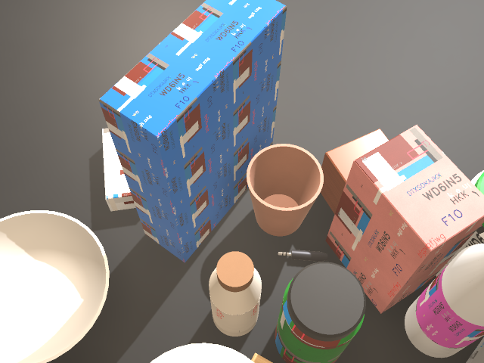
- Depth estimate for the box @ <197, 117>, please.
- 41.6 cm
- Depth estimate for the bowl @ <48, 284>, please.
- 56.7 cm
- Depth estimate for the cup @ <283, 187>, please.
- 60.9 cm
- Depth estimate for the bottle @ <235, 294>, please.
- 45.8 cm
